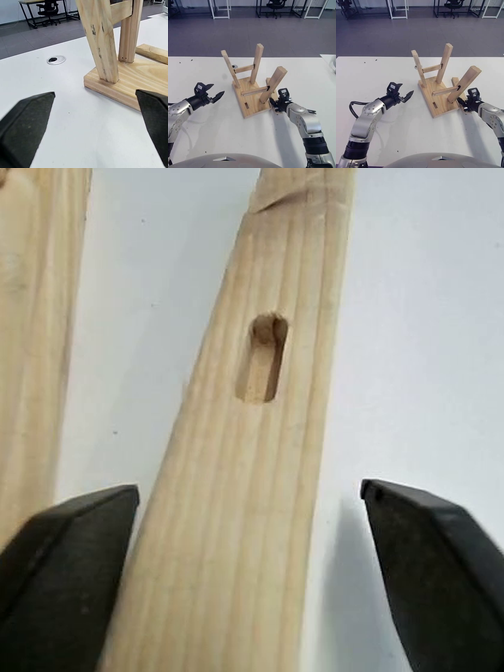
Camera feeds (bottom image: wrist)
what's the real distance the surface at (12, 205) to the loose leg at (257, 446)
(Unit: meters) 0.139 meters
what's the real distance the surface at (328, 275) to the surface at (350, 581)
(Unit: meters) 0.091 meters
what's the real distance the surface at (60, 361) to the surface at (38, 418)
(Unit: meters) 0.025 meters
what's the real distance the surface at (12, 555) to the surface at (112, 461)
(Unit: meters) 0.056 meters
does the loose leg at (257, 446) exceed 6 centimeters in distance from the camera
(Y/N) Y
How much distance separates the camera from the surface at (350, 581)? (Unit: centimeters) 9.6 centimeters
